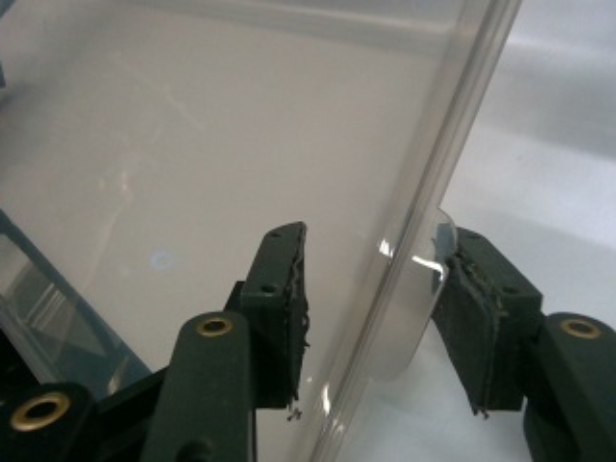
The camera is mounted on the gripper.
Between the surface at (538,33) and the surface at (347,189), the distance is 8.3 cm.
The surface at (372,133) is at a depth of 15.0 cm.
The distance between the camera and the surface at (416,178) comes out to 13.5 cm.
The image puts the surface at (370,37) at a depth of 16.8 cm.
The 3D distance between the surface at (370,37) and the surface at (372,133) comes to 4.7 cm.
